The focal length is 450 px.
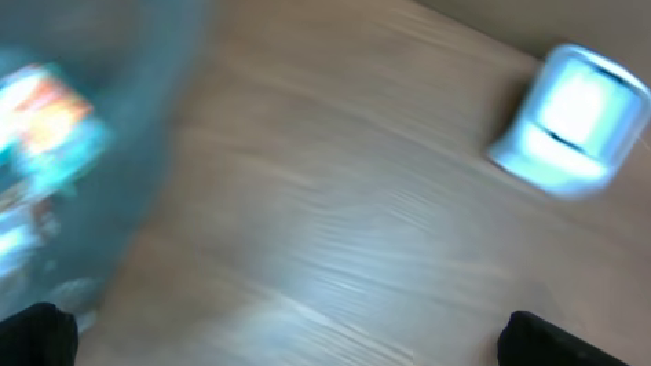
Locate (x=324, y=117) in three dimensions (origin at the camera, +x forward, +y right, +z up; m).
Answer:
(0.500, -0.003, 0.073)

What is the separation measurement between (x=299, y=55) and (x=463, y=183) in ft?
0.767

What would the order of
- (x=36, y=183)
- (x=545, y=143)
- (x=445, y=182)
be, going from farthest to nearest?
1. (x=445, y=182)
2. (x=545, y=143)
3. (x=36, y=183)

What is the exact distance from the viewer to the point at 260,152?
18.83 inches

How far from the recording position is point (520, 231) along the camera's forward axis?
51.9cm

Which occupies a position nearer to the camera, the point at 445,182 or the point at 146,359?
the point at 146,359

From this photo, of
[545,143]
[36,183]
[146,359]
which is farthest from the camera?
[545,143]

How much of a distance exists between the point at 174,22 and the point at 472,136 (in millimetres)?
364

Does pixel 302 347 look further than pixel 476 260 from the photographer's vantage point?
No

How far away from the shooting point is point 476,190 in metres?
0.518

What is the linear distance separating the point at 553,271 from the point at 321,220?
264 millimetres

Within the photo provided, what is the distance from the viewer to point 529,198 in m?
0.528

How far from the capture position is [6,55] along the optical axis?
409 millimetres

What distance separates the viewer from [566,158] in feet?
1.560

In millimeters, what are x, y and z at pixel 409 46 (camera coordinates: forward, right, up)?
(536, 98, 162)

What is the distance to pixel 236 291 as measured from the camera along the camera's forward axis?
1.467 feet

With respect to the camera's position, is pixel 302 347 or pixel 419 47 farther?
pixel 419 47

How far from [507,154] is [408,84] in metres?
0.133

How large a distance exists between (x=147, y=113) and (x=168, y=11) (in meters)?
0.129

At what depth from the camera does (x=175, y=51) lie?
1.576 ft

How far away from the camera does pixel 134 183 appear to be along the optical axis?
1.353 ft

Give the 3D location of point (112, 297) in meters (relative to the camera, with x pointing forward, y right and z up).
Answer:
(0.423, -0.210, -0.113)

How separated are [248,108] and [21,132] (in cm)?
22.0
